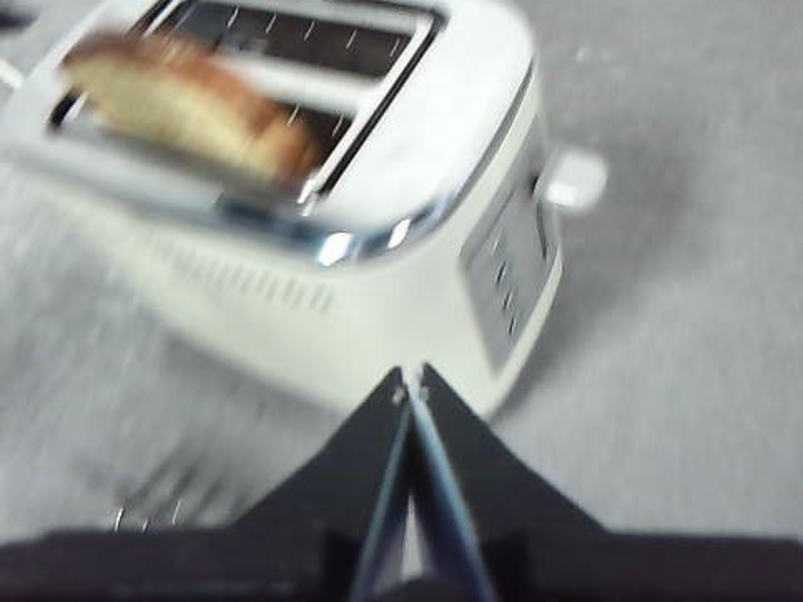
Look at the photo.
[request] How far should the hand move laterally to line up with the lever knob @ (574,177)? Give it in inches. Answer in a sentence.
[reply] Relative to the jaws, the side-to-side position of the lever knob @ (574,177) is 2.7 in right.
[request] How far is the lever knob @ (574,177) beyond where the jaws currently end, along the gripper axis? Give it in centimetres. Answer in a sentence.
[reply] The remaining forward travel before the fingers are even with the lever knob @ (574,177) is 20.3 cm.
